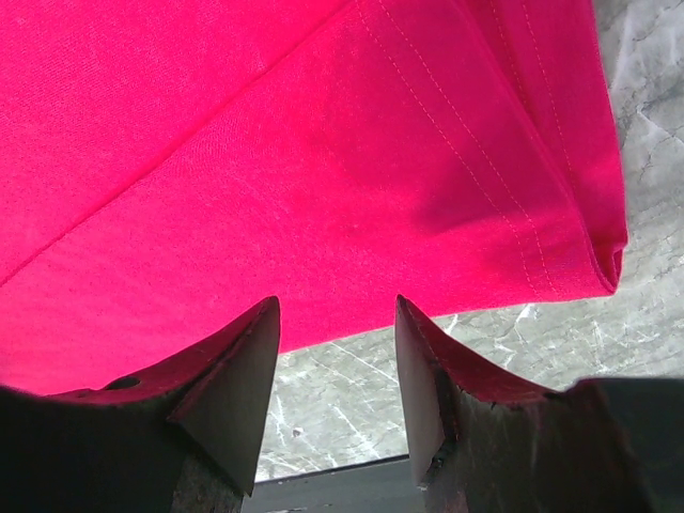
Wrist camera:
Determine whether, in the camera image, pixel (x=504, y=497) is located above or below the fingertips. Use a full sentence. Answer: In the camera image, pixel (x=504, y=497) is below the fingertips.
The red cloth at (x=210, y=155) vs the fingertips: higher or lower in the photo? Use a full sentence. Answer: In the photo, the red cloth at (x=210, y=155) appears higher than the fingertips.
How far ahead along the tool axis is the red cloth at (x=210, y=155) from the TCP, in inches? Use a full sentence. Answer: Along the tool axis, the red cloth at (x=210, y=155) sits beyond the tool tip by 1.5 inches.
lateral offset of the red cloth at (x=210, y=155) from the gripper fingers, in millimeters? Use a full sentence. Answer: Taken left-right from the claw, the red cloth at (x=210, y=155) is located 44 millimeters left.
